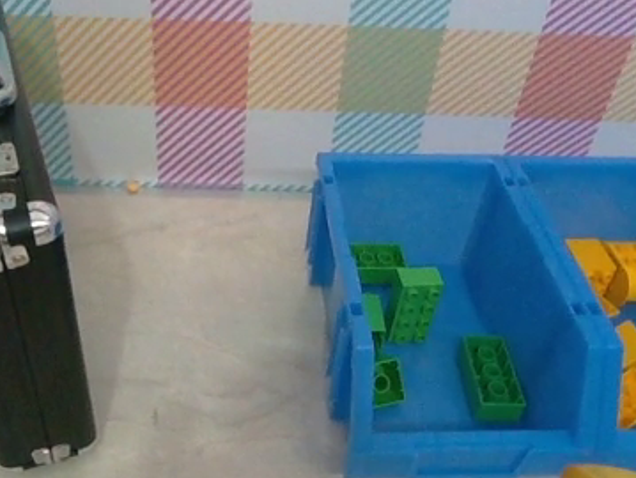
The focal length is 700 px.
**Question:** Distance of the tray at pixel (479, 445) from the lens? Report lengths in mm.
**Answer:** 443 mm

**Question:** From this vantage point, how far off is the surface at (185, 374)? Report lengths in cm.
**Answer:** 51.8 cm

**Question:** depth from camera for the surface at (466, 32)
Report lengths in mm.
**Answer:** 645 mm

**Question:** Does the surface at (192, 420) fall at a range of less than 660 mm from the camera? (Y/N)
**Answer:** Y

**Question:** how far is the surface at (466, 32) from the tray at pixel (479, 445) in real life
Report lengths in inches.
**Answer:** 14.8 in

